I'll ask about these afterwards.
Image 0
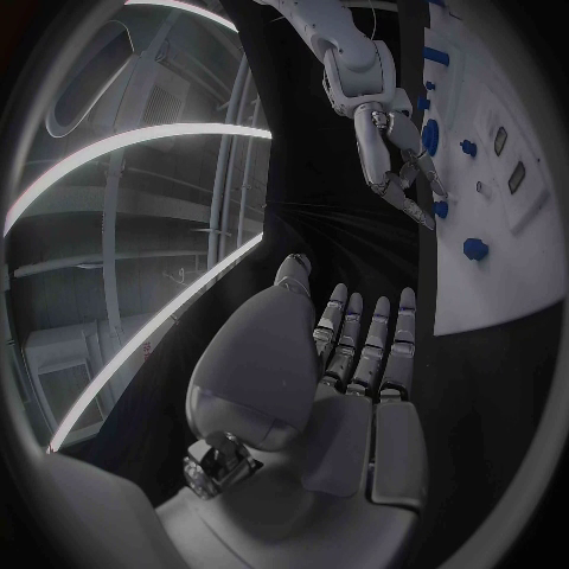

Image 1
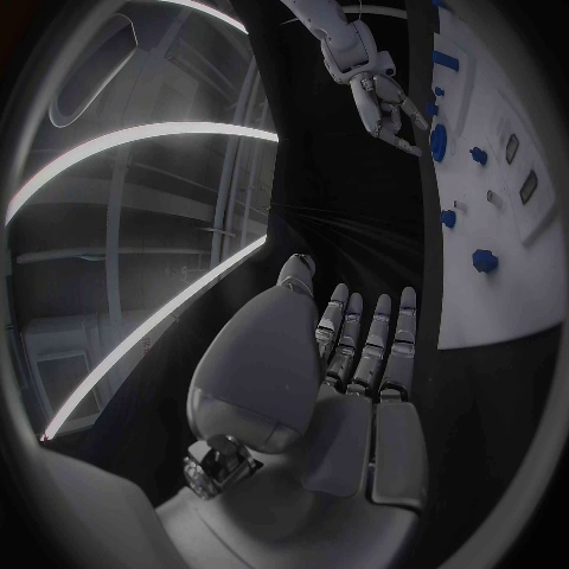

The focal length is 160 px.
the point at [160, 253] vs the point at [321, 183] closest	the point at [321, 183]
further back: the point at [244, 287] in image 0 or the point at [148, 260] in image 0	the point at [148, 260] in image 0
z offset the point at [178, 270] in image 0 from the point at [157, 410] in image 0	5.3 feet
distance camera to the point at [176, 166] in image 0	5.6 feet
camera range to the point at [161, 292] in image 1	6.4 feet
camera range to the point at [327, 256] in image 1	3.4 feet
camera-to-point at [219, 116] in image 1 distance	6.4 feet
